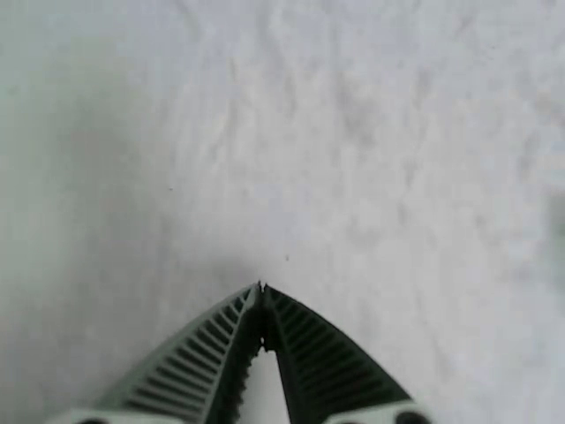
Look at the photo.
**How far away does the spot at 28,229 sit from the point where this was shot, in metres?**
0.166

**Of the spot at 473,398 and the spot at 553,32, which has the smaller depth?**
spot at 473,398

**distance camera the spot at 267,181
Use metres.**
0.171

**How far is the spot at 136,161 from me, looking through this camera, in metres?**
0.170

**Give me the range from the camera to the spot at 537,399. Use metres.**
0.151

